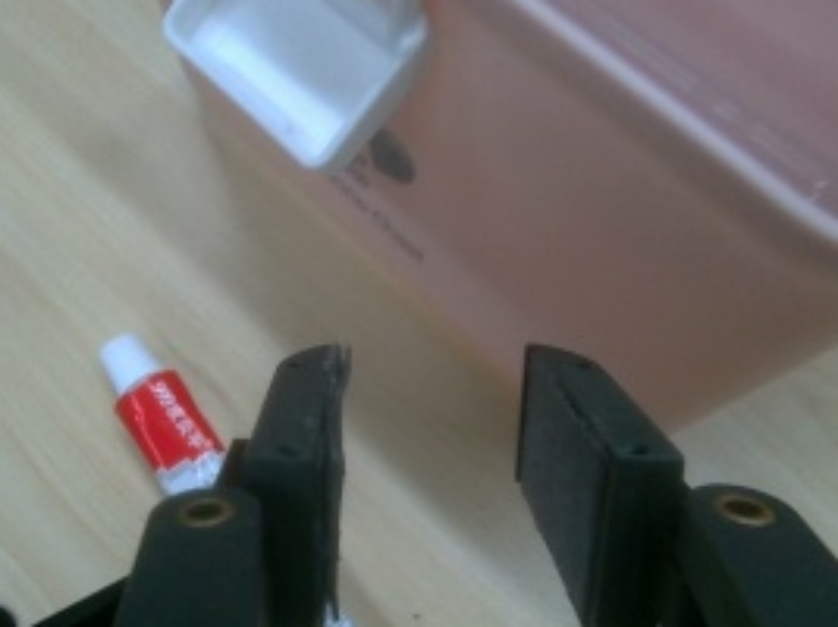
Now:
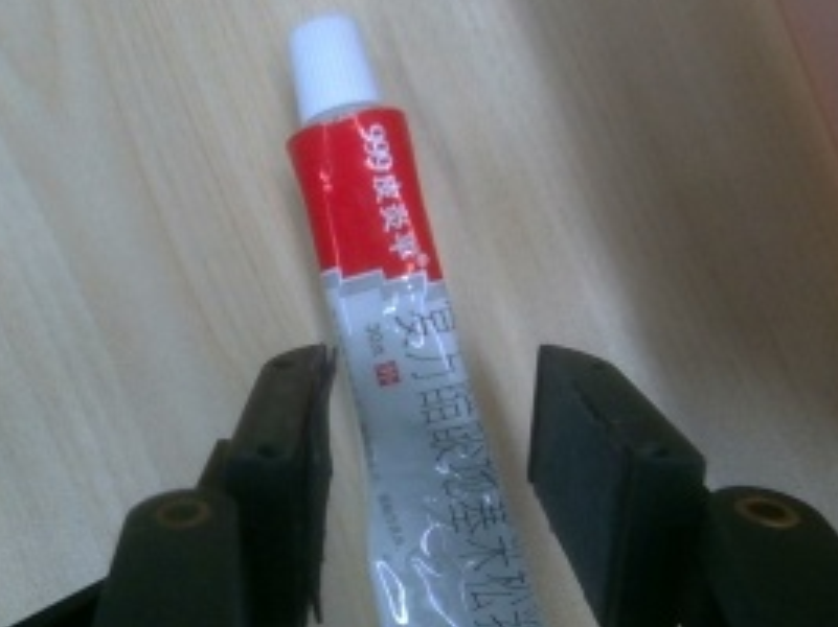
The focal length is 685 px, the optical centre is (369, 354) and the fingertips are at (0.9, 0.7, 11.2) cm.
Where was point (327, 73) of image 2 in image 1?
[126, 365]
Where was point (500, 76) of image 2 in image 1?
[233, 333]
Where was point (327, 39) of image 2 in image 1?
[121, 347]
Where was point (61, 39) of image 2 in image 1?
out of view
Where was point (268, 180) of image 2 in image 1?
[114, 439]
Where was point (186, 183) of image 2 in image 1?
[63, 459]
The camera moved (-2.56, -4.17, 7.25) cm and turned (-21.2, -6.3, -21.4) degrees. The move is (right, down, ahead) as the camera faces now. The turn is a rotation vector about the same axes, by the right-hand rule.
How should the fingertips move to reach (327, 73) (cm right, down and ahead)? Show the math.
In image 1: (126, 365)
Lens distortion: small
With the camera's turn undone = (126, 365) rotated by (21.2, 6.3, 21.4) degrees = (252, 27)
Parallax in x = 252 - 327 = -75 px
Pixels from centre = 252 - 369 = -117 px
Depth = (focal length * move right - pixels from centre * move ahead) / parallax = (685 * (-2.56) - (-117) * 7.25) / (-75) = (-1753.6 - (-848.25)) / (-75) = -905.35 / (-75) = 12.1 cm
Right of the camera = (x - centre x) * depth / focal length = (327 - 369) * 12.1 / 685 = -0.7 cm
Down from the camera = (y - centre y) * depth / focal length = (73 - 354) * 12.1 / 685 = -5.0 cm
Offset = (right, down, depth) - fingertips = (-0.7, -5.0, 12.1) - (0.9, 0.7, 11.2) = (-1.6, -5.7, 0.9) cm
Between the fingers? no
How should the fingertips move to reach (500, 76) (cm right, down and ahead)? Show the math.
In image 1: (233, 333)
Lens distortion: small
With the camera's turn undone = (233, 333) rotated by (21.2, 6.3, 21.4) degrees = (368, 32)
Parallax in x = 368 - 500 = -132 px
Pixels from centre = 368 - 369 = -1 px
Depth = (focal length * move right - pixels from centre * move ahead) / parallax = (685 * (-2.56) - (-1) * 7.25) / (-132) = (-1753.6 - (-7.25)) / (-132) = -1746.35 / (-132) = 13.2 cm
Right of the camera = (x - centre x) * depth / focal length = (500 - 369) * 13.2 / 685 = 2.5 cm
Down from the camera = (y - centre y) * depth / focal length = (76 - 354) * 13.2 / 685 = -5.4 cm
Offset = (right, down, depth) - fingertips = (2.5, -5.4, 13.2) - (0.9, 0.7, 11.2) = (1.6, -6.1, 2.0) cm
Between the fingers? no
